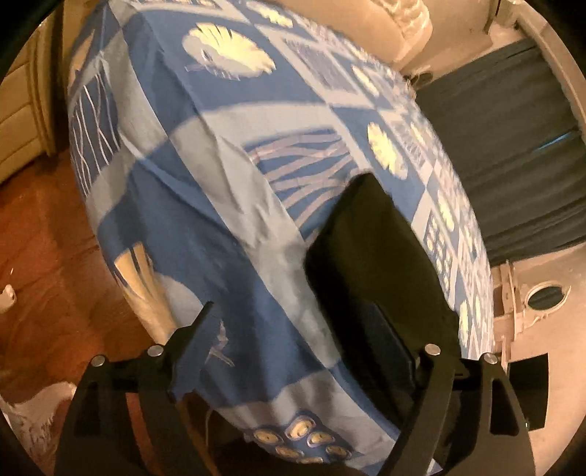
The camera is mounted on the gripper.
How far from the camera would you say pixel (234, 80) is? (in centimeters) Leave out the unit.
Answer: 18
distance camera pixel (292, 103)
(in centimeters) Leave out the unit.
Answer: 23
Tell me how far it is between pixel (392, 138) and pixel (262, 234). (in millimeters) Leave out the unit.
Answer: 432
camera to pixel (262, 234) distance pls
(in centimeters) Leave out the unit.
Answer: 16
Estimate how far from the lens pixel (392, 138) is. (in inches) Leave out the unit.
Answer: 17
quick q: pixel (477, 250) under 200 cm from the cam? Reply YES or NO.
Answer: YES
